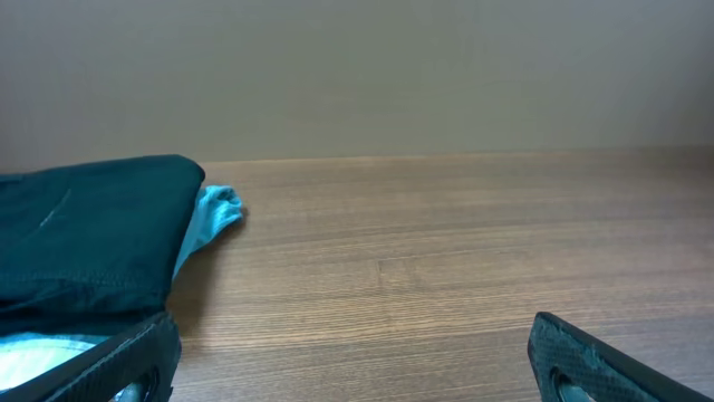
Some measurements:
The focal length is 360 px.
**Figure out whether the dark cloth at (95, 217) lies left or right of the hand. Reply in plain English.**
Horizontally, the dark cloth is offset from the gripper to the left.

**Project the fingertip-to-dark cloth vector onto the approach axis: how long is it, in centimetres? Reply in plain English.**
The gripper's remaining advance to be level with the dark cloth is 23.3 cm.

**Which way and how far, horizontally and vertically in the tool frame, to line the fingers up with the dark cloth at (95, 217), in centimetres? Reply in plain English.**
The in-plane displacement from the gripper axis to the dark cloth at (95, 217) amounts to 25.3 cm left and 9.3 cm down.

